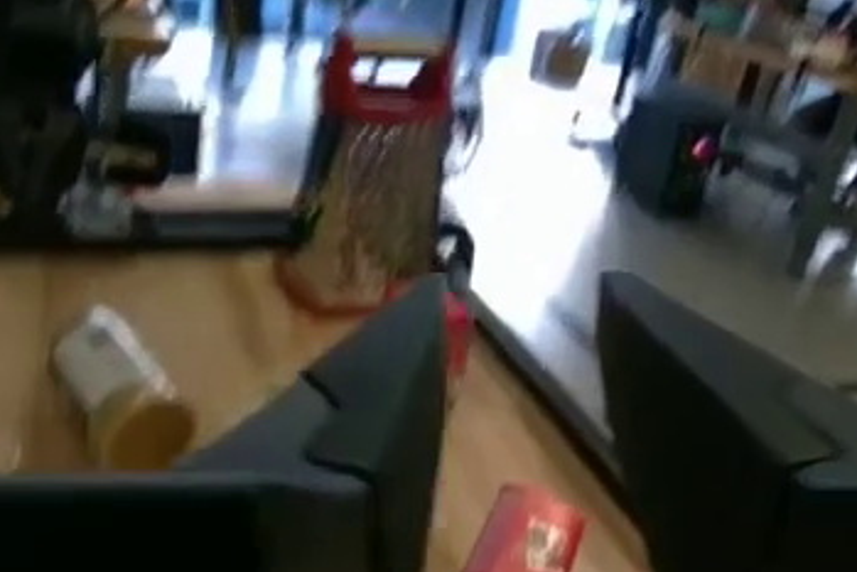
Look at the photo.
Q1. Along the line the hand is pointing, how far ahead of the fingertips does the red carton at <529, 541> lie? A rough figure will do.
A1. 15 centimeters

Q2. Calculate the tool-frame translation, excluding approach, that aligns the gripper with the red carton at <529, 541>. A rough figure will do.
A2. 2 centimeters right; 19 centimeters down

